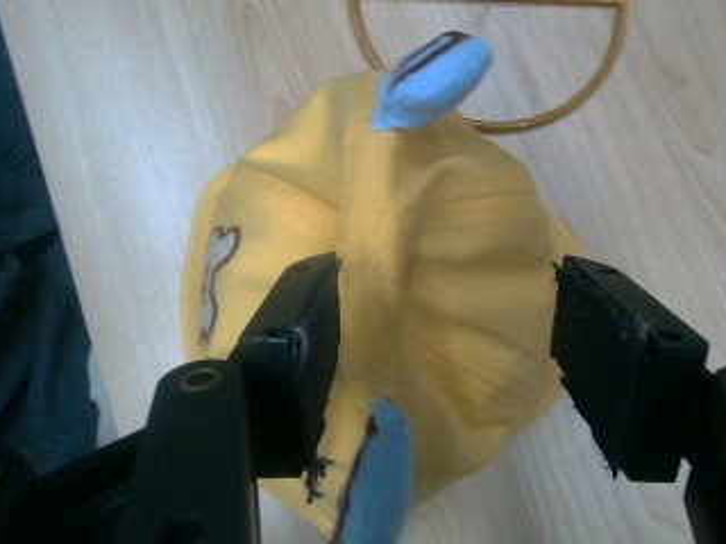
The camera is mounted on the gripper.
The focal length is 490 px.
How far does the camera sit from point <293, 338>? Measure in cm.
approximately 7.4 cm
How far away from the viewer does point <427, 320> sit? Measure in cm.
approximately 16.1 cm
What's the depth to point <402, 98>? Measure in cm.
approximately 12.2 cm
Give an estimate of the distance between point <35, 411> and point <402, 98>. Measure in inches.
approximately 11.8 in
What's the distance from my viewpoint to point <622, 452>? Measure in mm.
approximately 74 mm
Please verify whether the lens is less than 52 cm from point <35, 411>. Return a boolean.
true
